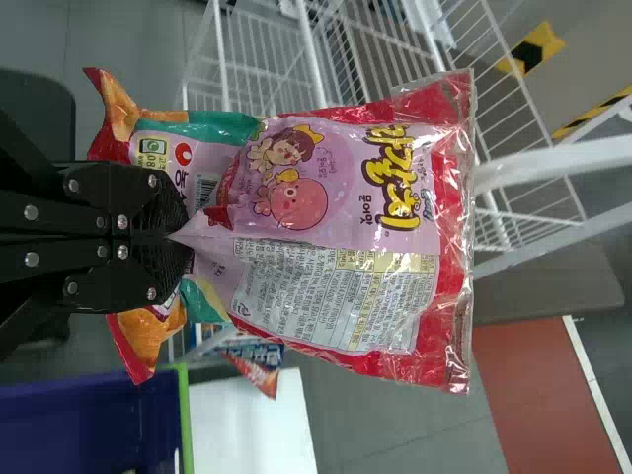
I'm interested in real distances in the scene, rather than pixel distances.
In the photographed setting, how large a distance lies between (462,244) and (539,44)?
1.725 m

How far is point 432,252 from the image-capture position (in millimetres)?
179

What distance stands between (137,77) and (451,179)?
5.205 feet

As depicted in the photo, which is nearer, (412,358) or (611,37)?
(412,358)

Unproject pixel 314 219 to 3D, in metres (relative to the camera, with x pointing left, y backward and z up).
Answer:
(0.002, -0.163, 0.006)

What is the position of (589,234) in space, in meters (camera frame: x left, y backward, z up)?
(-0.288, -0.414, 0.000)

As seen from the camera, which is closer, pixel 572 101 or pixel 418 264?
pixel 418 264

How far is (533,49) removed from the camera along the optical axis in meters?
1.541

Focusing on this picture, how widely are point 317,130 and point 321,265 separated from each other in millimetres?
65

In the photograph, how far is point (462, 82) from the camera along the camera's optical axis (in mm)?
211

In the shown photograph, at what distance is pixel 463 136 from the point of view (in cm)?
20.2

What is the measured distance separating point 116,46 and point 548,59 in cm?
172.0

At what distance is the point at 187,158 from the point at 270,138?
4.4 cm

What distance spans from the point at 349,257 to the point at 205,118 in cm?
11.2

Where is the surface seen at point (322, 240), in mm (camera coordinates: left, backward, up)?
(-1, -161, -2)

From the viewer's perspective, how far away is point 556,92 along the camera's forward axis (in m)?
1.799

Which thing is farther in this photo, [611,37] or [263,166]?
[611,37]

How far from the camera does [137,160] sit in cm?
18.2

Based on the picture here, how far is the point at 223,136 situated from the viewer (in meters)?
0.205

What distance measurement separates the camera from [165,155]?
7.41 inches

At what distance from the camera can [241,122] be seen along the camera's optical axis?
21.1 cm
